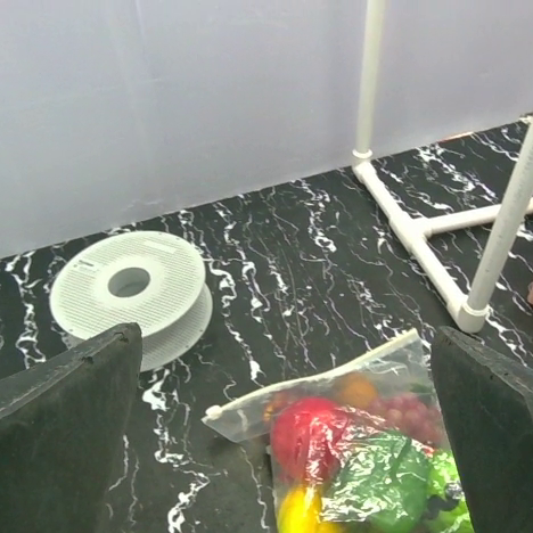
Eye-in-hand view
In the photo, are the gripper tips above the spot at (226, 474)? yes
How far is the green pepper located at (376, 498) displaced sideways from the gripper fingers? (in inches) right 2.8
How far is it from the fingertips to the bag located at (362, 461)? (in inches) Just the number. 12.3
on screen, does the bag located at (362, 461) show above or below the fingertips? below
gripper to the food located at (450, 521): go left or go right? right
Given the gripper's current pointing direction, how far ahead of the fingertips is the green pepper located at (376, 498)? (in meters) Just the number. 0.037
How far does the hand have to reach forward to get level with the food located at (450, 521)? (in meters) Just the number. 0.023
